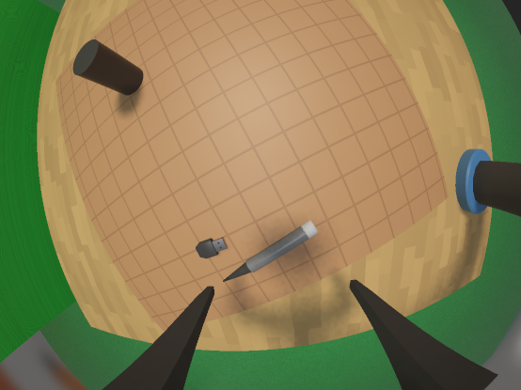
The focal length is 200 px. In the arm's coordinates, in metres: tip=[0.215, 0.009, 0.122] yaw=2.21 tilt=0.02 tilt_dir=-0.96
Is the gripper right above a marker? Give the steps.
Marker: pixel (276, 250)
Spot straight below the gripper: (280, 252)
Offset right in the image ≈ -0.003 m
Offset up in the image ≈ 0.002 m
Image right, in the arm's axes = (cos(yaw), sin(yaw)) = (cos(2.21), sin(2.21)) = (-0.597, 0.803)
Image up, in the arm's axes = (-sin(yaw), cos(yaw)) = (-0.803, -0.597)
Move = offset right × image right + offset up × image up = -0.003 × (-0.597, 0.803) + 0.002 × (-0.803, -0.597) = (0.000, -0.004) m
Goal = tip + move = (0.215, 0.009) + (0.000, -0.004) = (0.215, 0.005) m
Distance to move = √(0.000² + (-0.004)²) = 0.004 m
Lined up (within 0.02 m)? 0.004 < 0.02, so yes
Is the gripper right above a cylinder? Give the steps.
Cylinder: pixel (107, 68)
Spot straight below the gripper: (280, 252)
Offset right in the image ≈ -0.151 m
Offset up in the image ≈ 0.183 m
Image right, in the arm's axes = (cos(yaw), sin(yaw)) = (cos(2.21), sin(2.21)) = (-0.597, 0.803)
Image up, in the arm's axes = (-sin(yaw), cos(yaw)) = (-0.803, -0.597)
Move = offset right × image right + offset up × image up = -0.151 × (-0.597, 0.803) + 0.183 × (-0.803, -0.597) = (-0.057, -0.231) m
Goal = tip + move = (0.215, 0.009) + (-0.057, -0.231) = (0.158, -0.222) m
Distance to move = √((-0.057)² + (-0.231)²) = 0.238 m
Lined up (within 0.02 m)? 0.238 ≥ 0.02, so no
